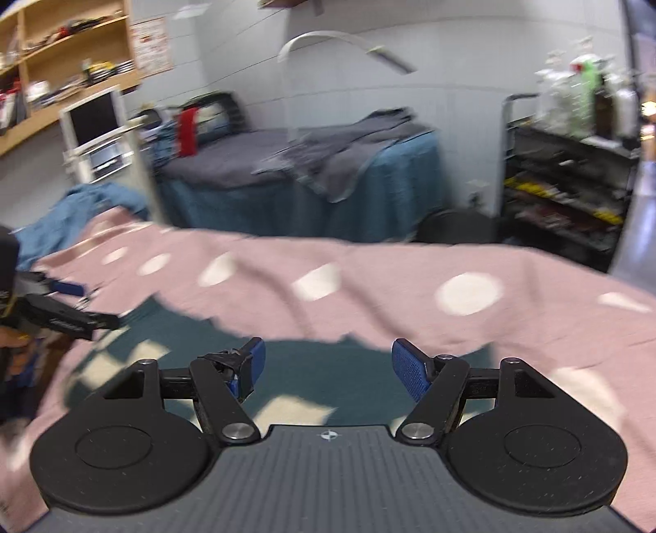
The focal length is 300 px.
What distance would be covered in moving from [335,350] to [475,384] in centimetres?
21.1

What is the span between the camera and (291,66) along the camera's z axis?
4.928 ft

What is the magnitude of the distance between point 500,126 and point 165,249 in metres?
1.185

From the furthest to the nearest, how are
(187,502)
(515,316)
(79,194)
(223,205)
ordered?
(223,205) > (79,194) > (515,316) > (187,502)

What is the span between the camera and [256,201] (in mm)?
1056

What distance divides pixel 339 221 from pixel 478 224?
46.1 cm

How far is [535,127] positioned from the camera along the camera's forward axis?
1.717 feet

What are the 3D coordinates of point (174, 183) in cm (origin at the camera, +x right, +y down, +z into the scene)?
(-91.7, -49.2, 158.1)

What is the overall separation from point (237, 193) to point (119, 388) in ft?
3.811

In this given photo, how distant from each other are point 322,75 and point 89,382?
1643 mm

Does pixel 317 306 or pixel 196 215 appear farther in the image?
pixel 196 215

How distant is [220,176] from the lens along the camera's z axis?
1.200 m

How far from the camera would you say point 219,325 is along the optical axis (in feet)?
1.220

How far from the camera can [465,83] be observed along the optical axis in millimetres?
949

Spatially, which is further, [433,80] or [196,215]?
[196,215]

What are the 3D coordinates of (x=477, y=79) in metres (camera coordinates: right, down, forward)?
(0.556, -0.714, 0.905)

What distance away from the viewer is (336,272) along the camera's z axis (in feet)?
1.333

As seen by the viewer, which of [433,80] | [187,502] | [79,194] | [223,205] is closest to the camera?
[187,502]

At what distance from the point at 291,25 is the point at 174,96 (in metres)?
1.386

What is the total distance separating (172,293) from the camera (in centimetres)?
47.8

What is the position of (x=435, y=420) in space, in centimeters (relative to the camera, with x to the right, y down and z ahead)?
(2.3, 3.4, 5.9)

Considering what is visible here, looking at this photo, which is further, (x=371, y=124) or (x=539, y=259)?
(x=371, y=124)

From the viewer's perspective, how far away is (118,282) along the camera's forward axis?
54.1 centimetres
